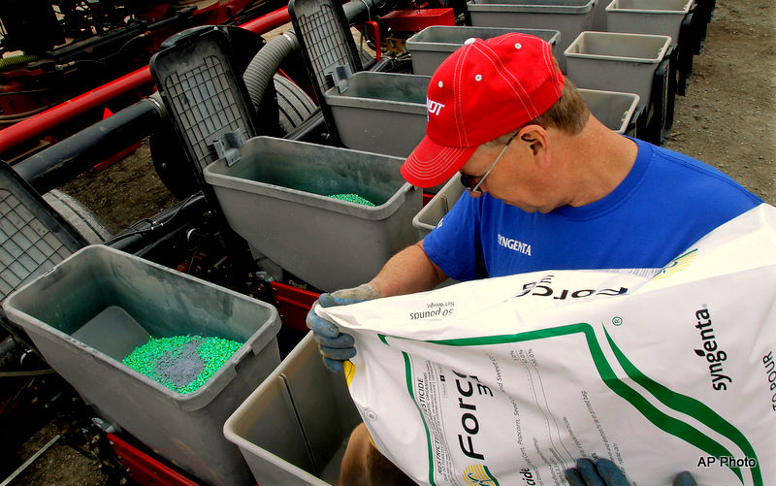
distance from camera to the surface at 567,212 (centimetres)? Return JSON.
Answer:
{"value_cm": 99.5}
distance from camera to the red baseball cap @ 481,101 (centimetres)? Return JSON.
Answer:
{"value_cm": 91.3}
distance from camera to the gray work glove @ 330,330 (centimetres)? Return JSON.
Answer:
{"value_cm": 100.2}
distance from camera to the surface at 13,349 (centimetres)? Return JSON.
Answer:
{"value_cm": 149.0}
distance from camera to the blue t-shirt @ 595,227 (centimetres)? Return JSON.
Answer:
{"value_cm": 97.4}
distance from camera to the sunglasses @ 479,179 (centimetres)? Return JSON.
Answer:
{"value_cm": 98.2}
